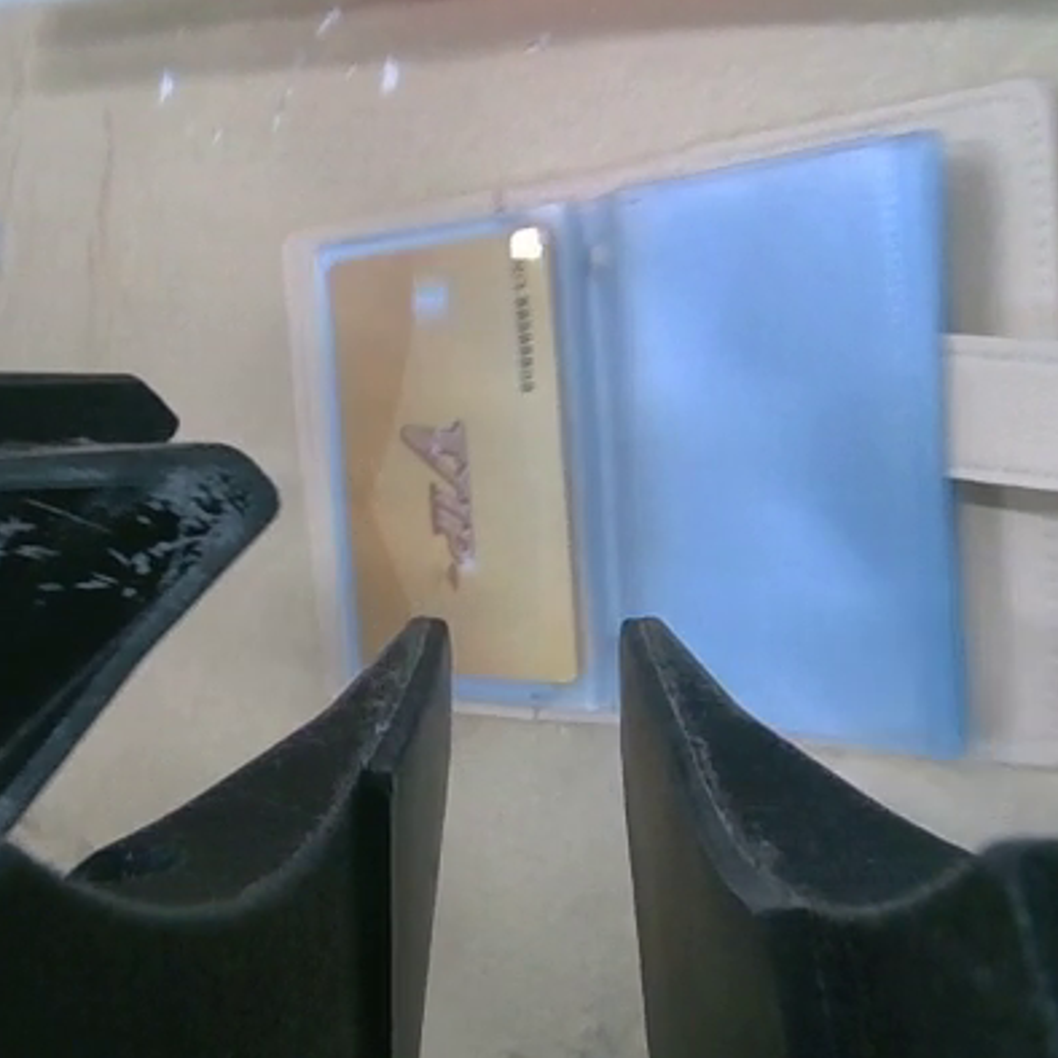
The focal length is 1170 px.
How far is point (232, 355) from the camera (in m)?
0.28
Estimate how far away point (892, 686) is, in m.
0.18
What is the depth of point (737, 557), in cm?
19.5
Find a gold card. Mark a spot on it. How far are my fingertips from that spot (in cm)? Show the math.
Where the fingertips would meet: at (533, 641), depth ≈ 15.0 cm
Gold card: at (449, 355), depth ≈ 23.6 cm
Ahead = object depth − fingertip depth = 23.6 − 15.0 = 8.6 cm
Right of the fingertips ≈ -1.8 cm
Down from the fingertips ≈ -4.9 cm
Distance = √(ahead² + right² + down²) = √(8.6² + (-1.8)² + (-4.9)²) = 10.1 cm
